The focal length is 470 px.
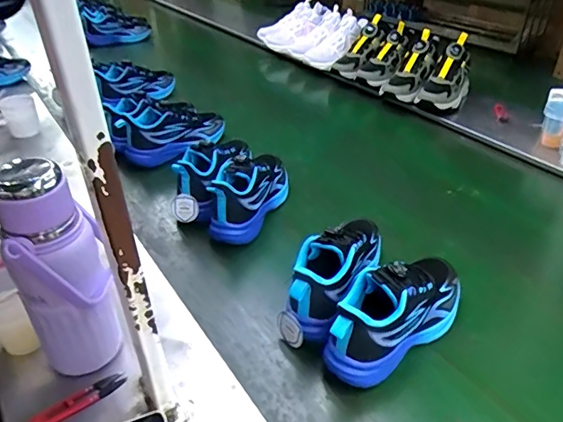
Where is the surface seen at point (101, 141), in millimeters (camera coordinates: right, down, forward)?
(-125, -48, 326)

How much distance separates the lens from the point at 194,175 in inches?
31.51

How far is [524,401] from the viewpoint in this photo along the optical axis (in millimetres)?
556

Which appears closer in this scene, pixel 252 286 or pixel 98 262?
pixel 98 262

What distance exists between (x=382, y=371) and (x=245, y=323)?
0.662ft

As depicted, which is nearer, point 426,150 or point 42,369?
point 42,369

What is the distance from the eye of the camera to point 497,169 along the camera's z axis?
110.0cm

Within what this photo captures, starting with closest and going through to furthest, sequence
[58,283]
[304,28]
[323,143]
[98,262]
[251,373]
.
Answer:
[58,283], [98,262], [251,373], [323,143], [304,28]

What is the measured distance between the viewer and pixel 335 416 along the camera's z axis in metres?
0.542

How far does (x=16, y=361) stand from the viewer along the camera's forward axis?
23.28 inches

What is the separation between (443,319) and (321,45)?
110.6cm

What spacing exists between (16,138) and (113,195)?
3.057 feet

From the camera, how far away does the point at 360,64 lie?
137.8 cm

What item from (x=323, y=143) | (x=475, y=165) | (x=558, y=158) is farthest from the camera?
(x=323, y=143)

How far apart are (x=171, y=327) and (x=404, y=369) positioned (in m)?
0.304

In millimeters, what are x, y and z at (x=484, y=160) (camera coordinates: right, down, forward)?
(481, -119, 1110)

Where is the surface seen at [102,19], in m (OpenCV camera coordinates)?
(-0.705, -0.753, 1.839)

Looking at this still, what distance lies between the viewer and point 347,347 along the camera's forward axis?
1.774ft

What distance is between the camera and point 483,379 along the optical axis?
579 mm

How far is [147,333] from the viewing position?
1.458ft

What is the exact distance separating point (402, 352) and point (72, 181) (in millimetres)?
768

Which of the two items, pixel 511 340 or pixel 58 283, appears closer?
pixel 58 283

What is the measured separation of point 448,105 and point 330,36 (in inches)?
20.51
